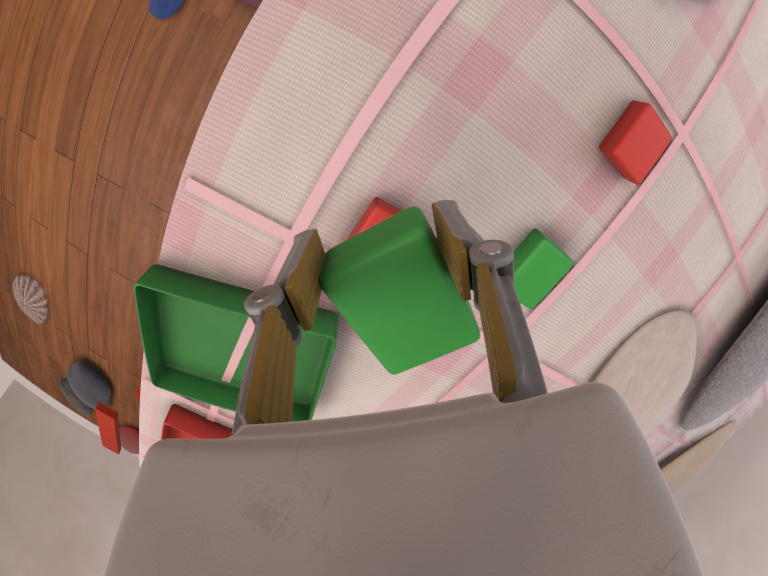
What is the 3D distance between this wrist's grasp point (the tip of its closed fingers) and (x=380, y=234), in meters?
0.009

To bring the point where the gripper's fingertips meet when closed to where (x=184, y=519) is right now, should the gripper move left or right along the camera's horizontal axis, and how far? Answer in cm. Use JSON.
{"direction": "left", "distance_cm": 3.0}

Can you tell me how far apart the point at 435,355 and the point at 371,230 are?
0.257 feet

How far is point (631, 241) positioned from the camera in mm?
378

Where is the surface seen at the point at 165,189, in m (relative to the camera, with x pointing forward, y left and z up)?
(0.919, 0.701, 0.316)

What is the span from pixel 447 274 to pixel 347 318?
0.182 ft

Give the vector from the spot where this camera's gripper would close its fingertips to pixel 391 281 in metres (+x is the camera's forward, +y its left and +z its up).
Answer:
(-0.008, -0.006, -0.016)

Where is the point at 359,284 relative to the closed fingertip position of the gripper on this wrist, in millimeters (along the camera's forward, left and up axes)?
(-8, 9, -18)

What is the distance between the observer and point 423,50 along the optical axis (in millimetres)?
265

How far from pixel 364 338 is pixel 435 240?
0.06 m

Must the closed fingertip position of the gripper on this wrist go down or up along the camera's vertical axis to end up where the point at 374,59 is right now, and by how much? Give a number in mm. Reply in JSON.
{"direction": "up", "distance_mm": 191}

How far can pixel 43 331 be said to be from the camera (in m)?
1.25

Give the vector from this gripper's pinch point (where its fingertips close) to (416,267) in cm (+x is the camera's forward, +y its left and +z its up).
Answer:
(-1.2, -1.8, -1.0)

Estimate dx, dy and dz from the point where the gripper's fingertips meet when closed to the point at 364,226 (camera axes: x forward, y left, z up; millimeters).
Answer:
(157, 16, 40)

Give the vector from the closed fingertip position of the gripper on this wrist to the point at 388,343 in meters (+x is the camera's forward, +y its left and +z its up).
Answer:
(0.014, -0.005, -0.049)

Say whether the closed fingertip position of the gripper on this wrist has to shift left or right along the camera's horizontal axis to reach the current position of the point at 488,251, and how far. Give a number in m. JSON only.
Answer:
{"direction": "right", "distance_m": 0.041}

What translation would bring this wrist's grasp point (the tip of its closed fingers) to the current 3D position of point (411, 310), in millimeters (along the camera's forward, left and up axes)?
(2, -17, -31)

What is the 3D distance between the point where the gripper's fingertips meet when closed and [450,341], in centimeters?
6.4

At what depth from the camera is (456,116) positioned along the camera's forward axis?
30.1 centimetres

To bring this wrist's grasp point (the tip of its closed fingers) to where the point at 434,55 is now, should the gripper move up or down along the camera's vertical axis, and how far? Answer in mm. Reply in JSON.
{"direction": "up", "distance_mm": 197}
